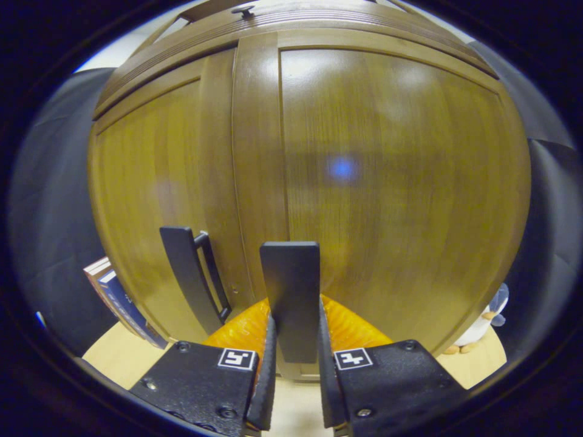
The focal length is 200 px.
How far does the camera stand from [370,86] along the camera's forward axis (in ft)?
0.311

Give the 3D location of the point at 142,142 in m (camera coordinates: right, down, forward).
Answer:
(-0.144, -0.083, 0.132)

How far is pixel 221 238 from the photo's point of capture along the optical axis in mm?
148

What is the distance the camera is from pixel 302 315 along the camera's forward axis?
113 millimetres

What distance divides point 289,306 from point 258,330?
0.027 meters

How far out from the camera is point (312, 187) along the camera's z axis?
0.124 meters

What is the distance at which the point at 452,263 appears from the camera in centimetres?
12.5

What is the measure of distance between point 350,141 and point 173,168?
0.136 m

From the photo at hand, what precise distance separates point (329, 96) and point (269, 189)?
0.083 metres

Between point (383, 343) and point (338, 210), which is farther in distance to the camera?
point (338, 210)

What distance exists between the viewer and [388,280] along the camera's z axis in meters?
0.138

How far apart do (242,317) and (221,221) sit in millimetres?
82

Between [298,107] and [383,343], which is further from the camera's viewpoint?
[298,107]

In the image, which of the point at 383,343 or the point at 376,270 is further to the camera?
the point at 376,270

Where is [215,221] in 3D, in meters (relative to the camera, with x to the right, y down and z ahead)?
(-0.060, 0.003, 0.144)

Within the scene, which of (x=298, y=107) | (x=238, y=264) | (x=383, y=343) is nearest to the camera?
(x=383, y=343)

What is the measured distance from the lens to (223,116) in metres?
0.116

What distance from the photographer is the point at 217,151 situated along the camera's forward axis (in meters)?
0.125

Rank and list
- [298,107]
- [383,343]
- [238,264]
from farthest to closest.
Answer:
[238,264]
[298,107]
[383,343]

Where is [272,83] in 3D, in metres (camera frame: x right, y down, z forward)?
(-0.014, -0.107, 0.104)

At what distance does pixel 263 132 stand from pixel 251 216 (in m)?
0.068

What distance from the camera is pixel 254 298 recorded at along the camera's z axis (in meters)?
0.164

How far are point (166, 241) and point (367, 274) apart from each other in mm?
162
